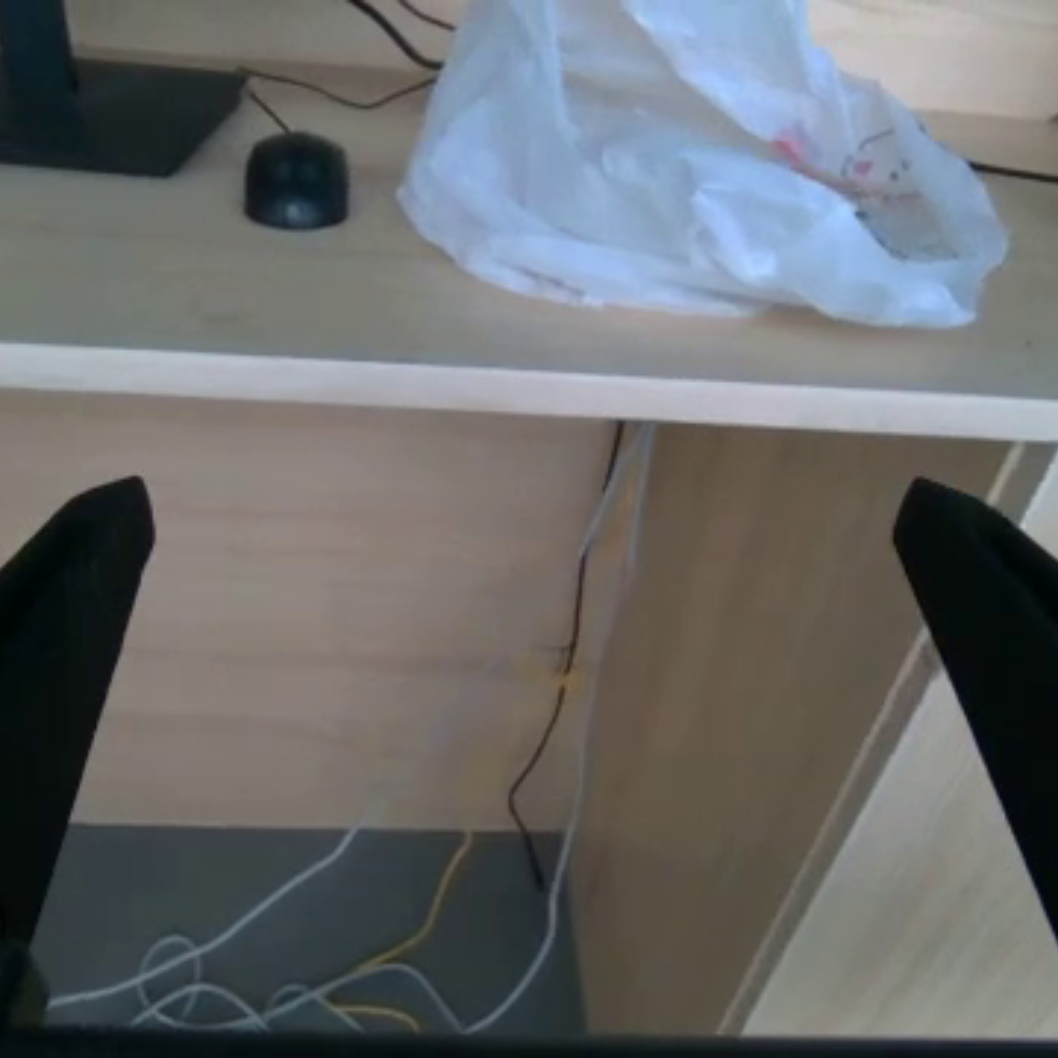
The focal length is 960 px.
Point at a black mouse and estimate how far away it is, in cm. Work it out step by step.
Position in the image: (295, 166)
Edges: (245, 180), (348, 180)
Apparent span = 348 - 245 = 103 px
Physical span ~ 4.9 cm
Depth = focal length * physical span / apparent span = 960 * 4.9 / 103 = 45.7 cm
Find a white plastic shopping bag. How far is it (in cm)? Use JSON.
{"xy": [659, 166], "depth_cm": 35.9}
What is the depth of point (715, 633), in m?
0.731
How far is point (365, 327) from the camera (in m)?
0.372
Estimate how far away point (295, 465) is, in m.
0.923
